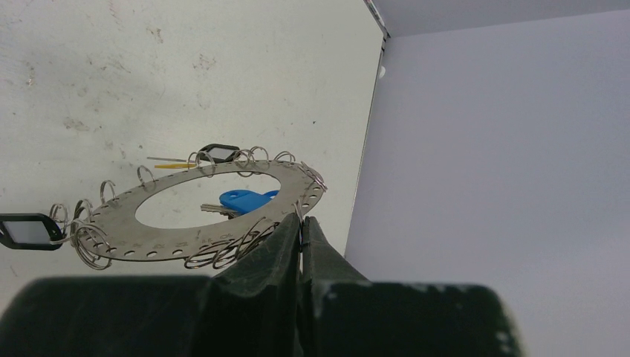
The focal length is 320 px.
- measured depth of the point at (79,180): 12 in
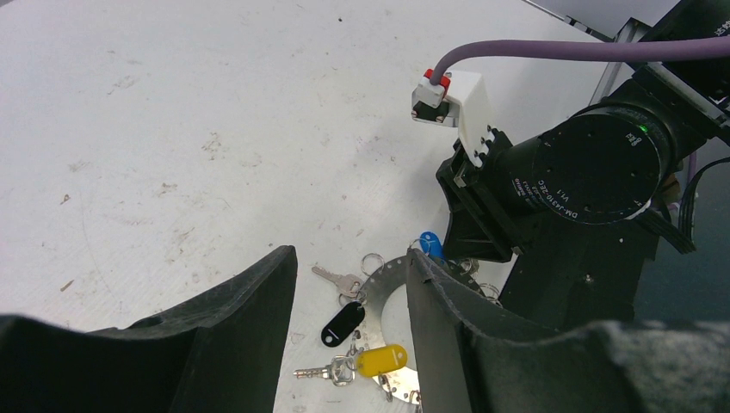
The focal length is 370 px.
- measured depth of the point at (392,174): 17 in
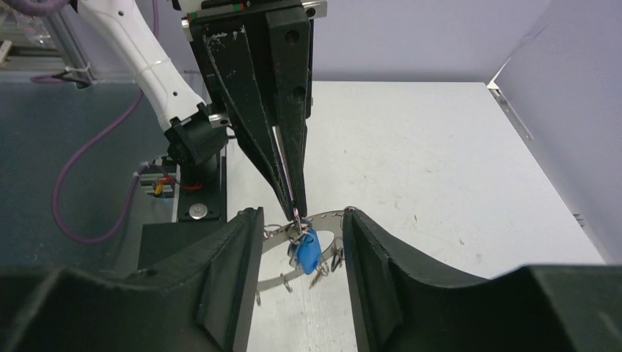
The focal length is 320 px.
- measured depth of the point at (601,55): 25 in
